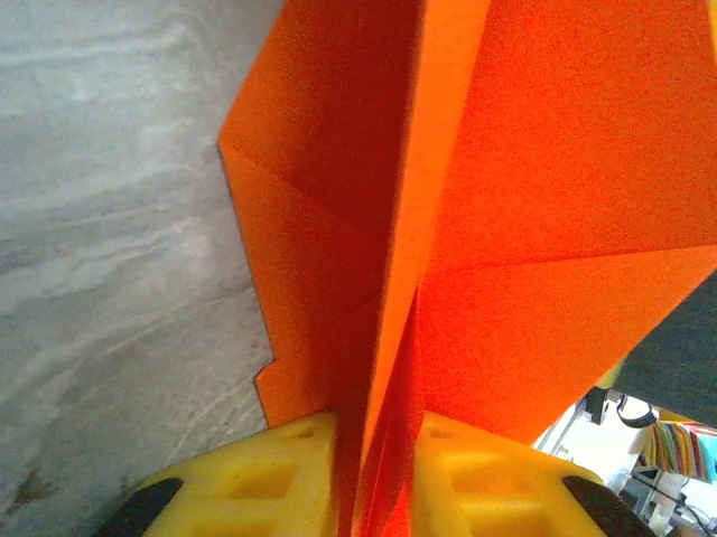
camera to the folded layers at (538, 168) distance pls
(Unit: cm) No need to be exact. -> 7 cm, roughly.
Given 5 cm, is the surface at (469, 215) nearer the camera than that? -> no
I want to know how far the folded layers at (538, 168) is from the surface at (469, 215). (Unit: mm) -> 13 mm or so.
